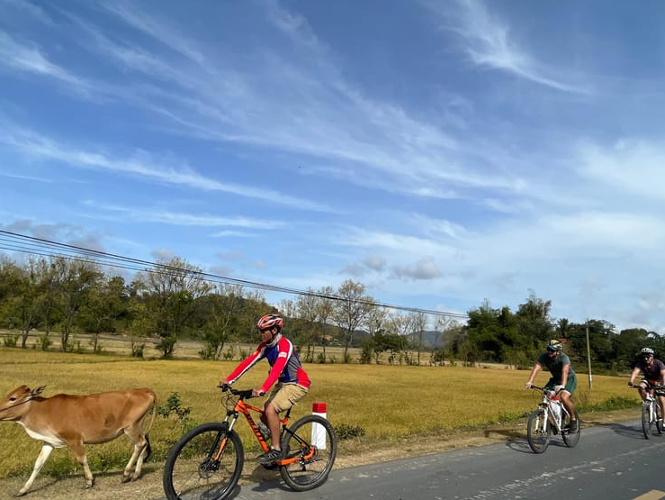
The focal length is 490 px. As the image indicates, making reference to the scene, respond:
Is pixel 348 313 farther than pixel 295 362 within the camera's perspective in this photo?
Yes

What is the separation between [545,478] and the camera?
22.1 ft

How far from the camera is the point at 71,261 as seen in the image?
203 feet

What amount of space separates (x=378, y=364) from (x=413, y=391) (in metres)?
45.9

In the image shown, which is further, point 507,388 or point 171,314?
point 171,314

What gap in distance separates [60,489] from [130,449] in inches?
148

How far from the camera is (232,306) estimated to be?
6768cm

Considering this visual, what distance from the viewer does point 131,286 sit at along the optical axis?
214ft

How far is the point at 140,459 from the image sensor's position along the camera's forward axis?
6113 millimetres

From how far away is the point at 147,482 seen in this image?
19.5 ft

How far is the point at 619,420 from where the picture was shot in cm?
1376

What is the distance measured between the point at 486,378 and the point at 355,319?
3420 cm

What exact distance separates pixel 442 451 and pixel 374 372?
4176 centimetres

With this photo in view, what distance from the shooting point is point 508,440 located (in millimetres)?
9976

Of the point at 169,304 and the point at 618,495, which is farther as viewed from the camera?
the point at 169,304

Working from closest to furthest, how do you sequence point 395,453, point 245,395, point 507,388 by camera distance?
point 245,395
point 395,453
point 507,388

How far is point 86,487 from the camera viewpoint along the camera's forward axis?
5.68 meters

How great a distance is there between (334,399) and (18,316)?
55.5 meters

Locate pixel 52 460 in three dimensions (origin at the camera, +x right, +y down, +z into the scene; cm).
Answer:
(-432, 326, 752)

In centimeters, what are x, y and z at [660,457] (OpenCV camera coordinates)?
(578, 366, 855)

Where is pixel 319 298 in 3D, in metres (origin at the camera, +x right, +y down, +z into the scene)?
(-2.06, 7.46, 74.06)

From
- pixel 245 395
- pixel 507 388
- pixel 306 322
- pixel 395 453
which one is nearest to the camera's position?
pixel 245 395

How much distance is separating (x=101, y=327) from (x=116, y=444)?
56.4 meters
